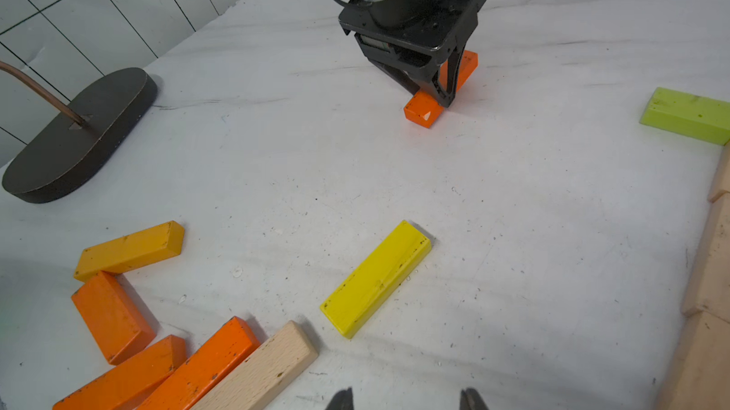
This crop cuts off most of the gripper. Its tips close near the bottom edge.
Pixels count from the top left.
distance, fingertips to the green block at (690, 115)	0.30 meters
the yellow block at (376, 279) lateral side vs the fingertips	left
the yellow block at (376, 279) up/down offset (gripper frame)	down: 0.04 meters
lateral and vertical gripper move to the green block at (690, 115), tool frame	right: 0.23 meters, up: 0.06 meters
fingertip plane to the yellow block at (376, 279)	0.12 meters
